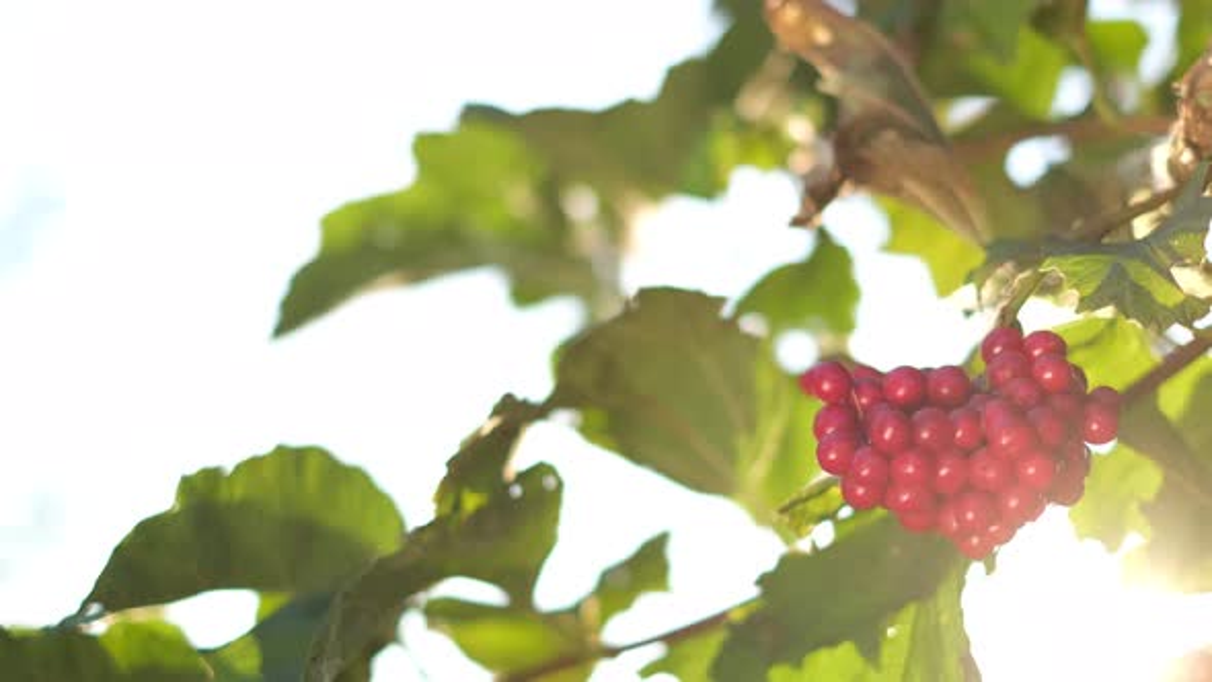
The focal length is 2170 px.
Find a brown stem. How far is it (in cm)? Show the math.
Position in the image: (1063, 130)
Opposite edges: (954, 146), (1171, 120)
Span in the image = sqrt((1171 - 954)^2 + (146 - 120)^2) = 219 px
Real span: about 6.1 cm
Depth = focal length * real span / span in the image = 2170 * 6.1 / 219 = 60.4 cm
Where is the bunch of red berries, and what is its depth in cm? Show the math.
Position in the image: (962, 438)
Opposite edges: (818, 446), (1114, 426)
Span in the image = sqrt((1114 - 818)^2 + (446 - 426)^2) = 297 px
Real span: about 6.6 cm
Depth = focal length * real span / span in the image = 2170 * 6.6 / 297 = 48.2 cm
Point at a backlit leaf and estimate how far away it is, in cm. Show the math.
Position in the image: (253, 533)
Opposite edges: (97, 578), (389, 500)
Span in the image = sqrt((389 - 97)^2 + (578 - 500)^2) = 302 px
Real span: about 7.6 cm
Depth = focal length * real span / span in the image = 2170 * 7.6 / 302 = 54.6 cm
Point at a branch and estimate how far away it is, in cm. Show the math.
Position in the image: (1122, 214)
Opposite edges: (1069, 237), (1182, 187)
Span in the image = sqrt((1182 - 1069)^2 + (237 - 187)^2) = 124 px
Real span: about 2.7 cm
Depth = focal length * real span / span in the image = 2170 * 2.7 / 124 = 47.2 cm
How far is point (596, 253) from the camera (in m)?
0.793
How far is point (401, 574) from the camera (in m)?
0.512
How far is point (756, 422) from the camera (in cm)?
60.1
